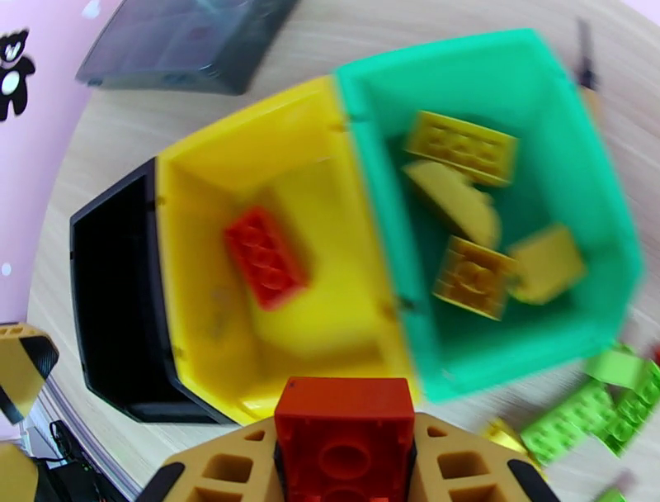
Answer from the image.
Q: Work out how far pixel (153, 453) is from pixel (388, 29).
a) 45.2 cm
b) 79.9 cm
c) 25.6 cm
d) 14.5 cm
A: a)
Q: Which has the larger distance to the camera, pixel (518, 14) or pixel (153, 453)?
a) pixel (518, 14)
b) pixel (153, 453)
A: b)
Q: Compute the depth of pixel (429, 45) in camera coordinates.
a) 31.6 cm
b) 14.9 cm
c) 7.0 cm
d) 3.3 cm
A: b)
